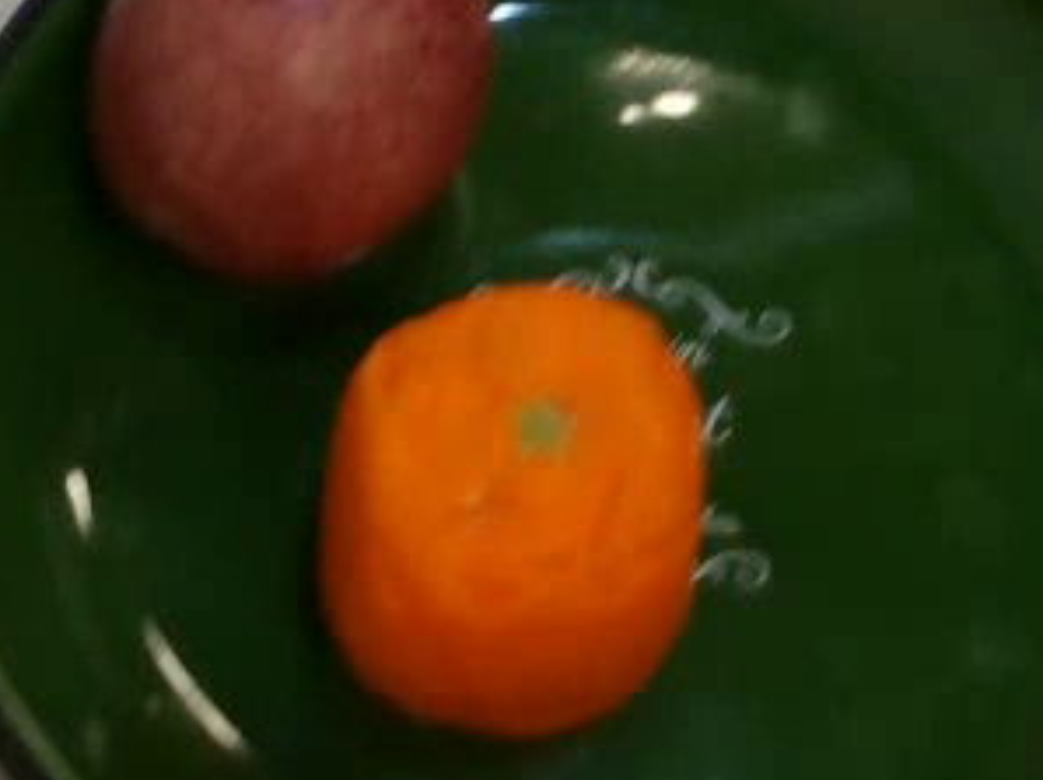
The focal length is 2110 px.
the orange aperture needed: 55 mm
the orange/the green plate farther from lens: the green plate
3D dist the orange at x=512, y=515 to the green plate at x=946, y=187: 120 mm
